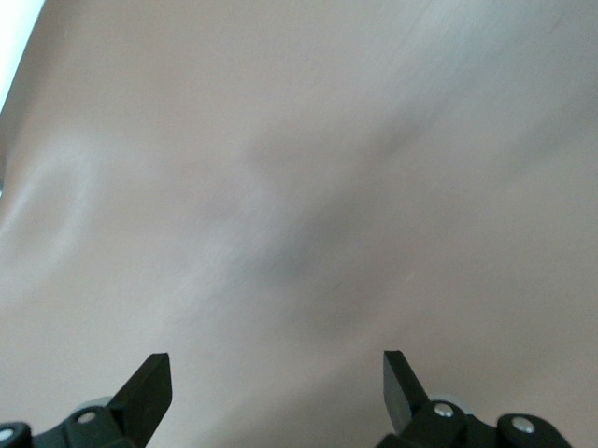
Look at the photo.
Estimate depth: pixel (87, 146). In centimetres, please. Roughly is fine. 30
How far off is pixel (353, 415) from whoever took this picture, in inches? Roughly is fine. 13
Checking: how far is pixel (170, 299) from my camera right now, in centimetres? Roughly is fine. 34
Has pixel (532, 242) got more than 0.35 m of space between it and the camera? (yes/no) no
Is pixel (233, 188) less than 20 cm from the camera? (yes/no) no
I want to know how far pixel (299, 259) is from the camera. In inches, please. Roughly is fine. 12
